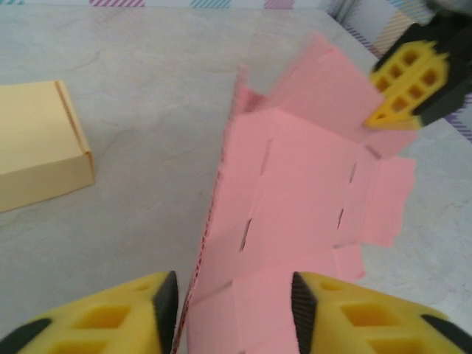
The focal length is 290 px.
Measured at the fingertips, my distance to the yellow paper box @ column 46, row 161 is 21.6 centimetres.
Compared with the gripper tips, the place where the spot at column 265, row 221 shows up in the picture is higher.
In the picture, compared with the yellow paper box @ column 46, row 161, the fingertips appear lower.
